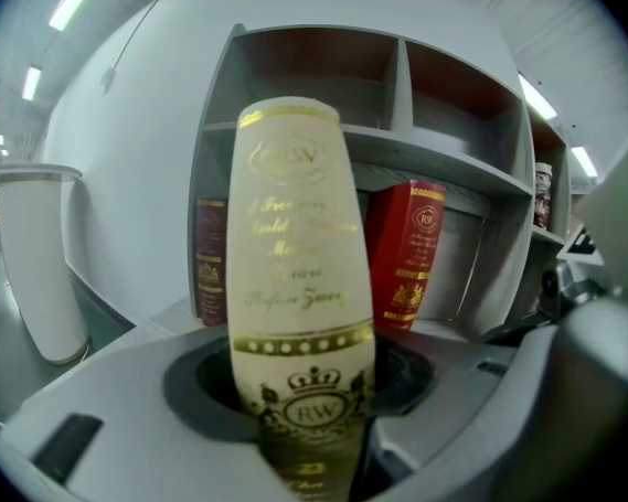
Input: Give me the difference in range between the spot at pixel 366,187 and the spot at pixel 449,168, the first being farther.
Output: by 8.9 centimeters
Input: Find the depth of the spot at pixel 295,103.
Output: Maybe 6.8 centimeters.
Input: Is the book seen at 296,277 nearer to the camera than the spot at pixel 243,92, or the other way round?
Output: The book seen at 296,277, I think.
